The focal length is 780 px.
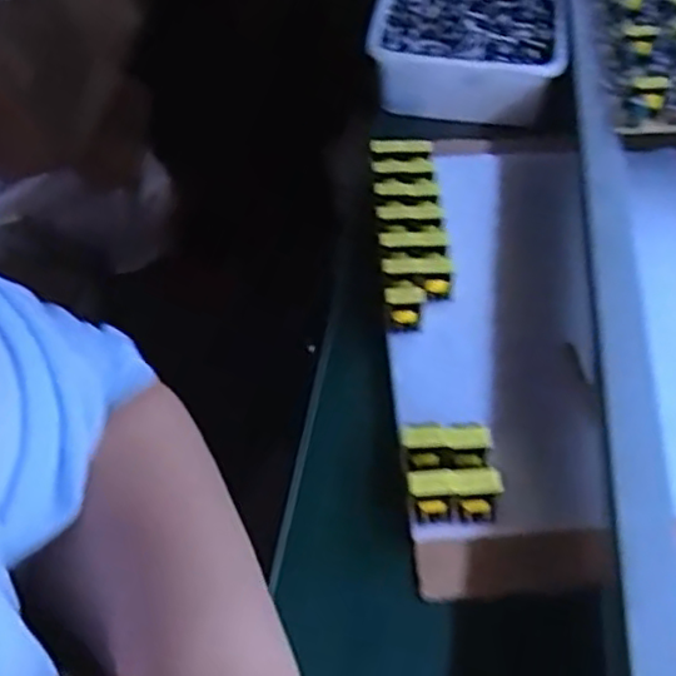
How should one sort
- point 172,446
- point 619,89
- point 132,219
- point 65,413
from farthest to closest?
point 132,219
point 619,89
point 172,446
point 65,413

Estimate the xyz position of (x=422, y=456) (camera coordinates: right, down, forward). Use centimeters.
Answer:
(4.0, 5.5, 35.7)

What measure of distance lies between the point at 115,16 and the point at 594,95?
133.9 cm

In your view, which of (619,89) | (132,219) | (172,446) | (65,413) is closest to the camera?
(65,413)

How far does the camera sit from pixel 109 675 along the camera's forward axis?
22.3 cm

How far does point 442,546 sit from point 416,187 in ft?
0.795

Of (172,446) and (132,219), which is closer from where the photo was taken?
(172,446)

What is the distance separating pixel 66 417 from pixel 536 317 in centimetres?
28.8

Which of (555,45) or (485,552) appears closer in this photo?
(485,552)

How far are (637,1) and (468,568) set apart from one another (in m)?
0.457

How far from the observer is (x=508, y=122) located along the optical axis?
58.5cm

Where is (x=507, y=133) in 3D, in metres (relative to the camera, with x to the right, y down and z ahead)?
(0.128, -0.154, 0.584)

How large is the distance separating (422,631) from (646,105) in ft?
1.145

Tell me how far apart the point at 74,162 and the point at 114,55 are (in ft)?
0.892

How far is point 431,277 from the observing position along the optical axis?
0.440 meters

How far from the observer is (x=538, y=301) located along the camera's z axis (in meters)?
0.473

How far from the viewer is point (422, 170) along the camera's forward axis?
20.31 inches

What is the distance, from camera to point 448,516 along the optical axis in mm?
347

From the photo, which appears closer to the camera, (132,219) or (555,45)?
(555,45)

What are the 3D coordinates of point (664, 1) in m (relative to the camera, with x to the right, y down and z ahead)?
(0.240, -0.247, 0.568)

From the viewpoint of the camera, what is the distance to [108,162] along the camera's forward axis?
4.963 feet

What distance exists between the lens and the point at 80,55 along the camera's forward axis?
160.3 centimetres

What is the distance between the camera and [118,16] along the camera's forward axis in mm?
1610
